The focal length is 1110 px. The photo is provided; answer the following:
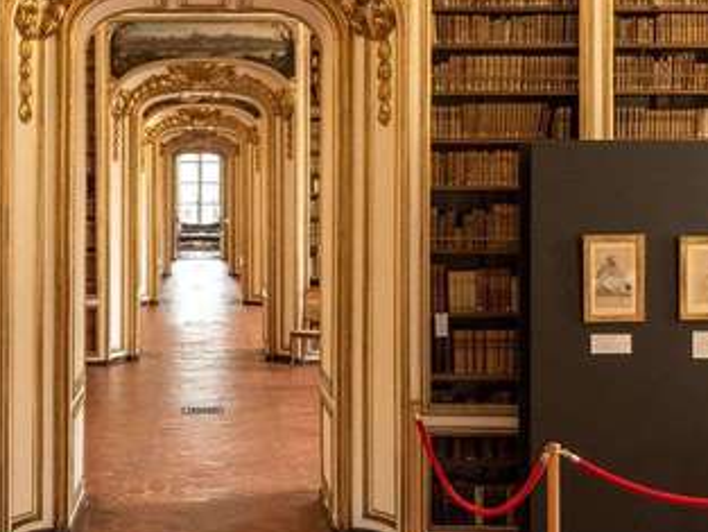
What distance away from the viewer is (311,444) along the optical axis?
958cm

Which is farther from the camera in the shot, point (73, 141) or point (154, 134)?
point (154, 134)

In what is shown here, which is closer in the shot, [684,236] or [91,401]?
[684,236]

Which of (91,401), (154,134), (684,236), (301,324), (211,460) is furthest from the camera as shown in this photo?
(154,134)

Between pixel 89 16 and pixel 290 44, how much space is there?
8383 millimetres

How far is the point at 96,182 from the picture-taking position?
44.9 feet

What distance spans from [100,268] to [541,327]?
8410 mm

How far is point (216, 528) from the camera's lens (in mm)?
7116

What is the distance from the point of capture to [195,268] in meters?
32.9

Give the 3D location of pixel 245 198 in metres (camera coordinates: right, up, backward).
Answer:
(-2.54, 1.58, -25.62)

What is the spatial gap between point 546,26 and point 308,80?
7431 mm

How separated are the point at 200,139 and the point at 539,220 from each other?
27.0 metres

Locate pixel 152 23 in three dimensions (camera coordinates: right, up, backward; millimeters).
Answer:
(-2735, 3299, -14700)

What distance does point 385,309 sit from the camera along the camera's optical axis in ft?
22.5

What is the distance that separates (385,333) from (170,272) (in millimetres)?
24371

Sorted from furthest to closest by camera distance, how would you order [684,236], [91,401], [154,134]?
[154,134]
[91,401]
[684,236]

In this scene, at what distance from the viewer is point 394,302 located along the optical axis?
6.80 meters

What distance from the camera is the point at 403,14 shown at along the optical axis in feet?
21.6

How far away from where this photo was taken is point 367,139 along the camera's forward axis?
6.84 meters

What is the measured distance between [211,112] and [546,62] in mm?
16919

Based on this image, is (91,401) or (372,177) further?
(91,401)

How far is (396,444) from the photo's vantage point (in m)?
6.85

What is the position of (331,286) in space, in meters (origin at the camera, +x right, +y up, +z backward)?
(-0.16, -0.12, -7.24)
